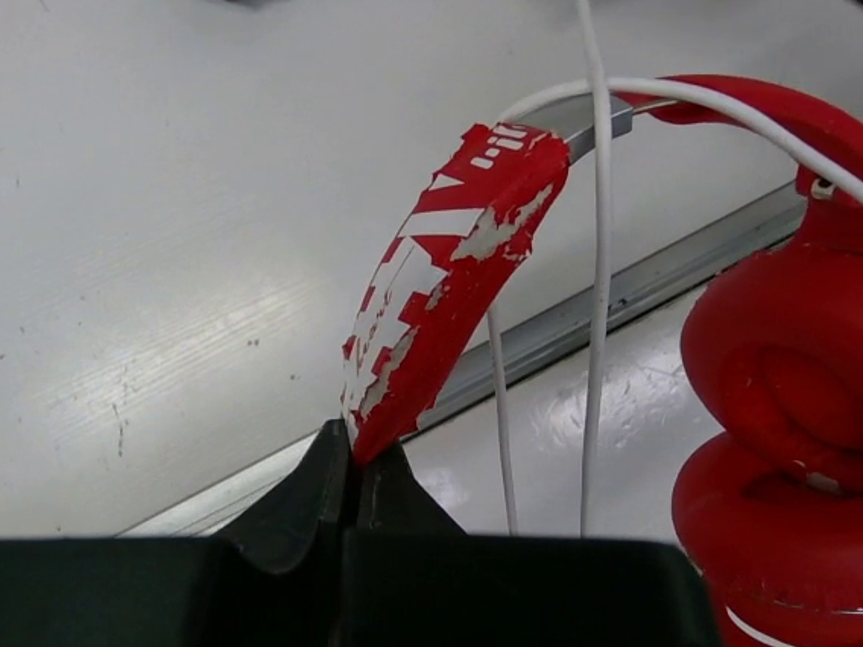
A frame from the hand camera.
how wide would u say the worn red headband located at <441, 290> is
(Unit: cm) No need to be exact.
2 centimeters

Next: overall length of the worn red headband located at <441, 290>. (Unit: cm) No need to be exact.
7 centimeters

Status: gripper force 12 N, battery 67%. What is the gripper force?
The gripper force is 12 N.

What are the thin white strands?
Cables

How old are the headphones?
Can't tell from the photo.

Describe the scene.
A dark gripper is at the bottom of the view, by the end of a peeling red and white headband. The headband belongs to red headphones with round ear cushions, seen on the right. White cables hang in front of a pale, scuffed surface with a metal strip across it.

